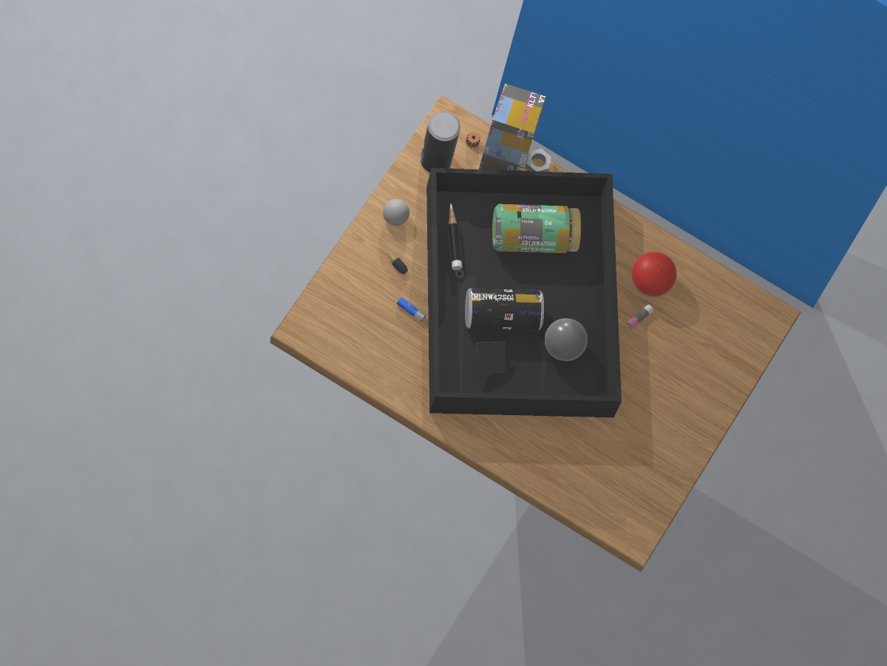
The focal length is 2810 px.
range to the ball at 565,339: 15 ft
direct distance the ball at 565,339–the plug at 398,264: 1 ft
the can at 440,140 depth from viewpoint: 15 ft
